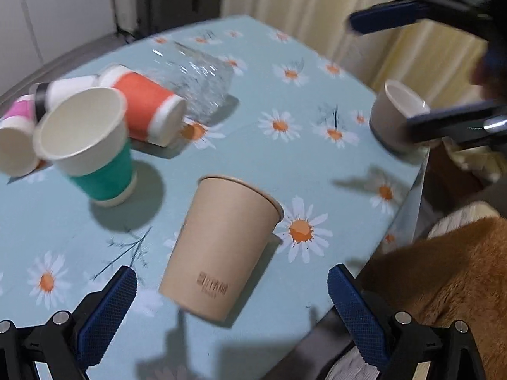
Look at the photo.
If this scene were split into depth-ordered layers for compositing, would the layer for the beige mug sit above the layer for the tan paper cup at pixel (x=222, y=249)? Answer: No.
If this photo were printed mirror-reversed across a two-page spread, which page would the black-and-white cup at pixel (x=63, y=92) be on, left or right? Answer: Right.
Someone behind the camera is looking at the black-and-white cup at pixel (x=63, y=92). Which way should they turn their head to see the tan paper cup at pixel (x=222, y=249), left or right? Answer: Right.
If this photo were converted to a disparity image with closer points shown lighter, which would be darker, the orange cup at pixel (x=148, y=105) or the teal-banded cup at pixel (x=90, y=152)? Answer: The orange cup.
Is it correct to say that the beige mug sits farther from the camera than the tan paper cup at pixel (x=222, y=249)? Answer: Yes.
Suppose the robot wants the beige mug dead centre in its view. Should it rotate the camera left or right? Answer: Right.
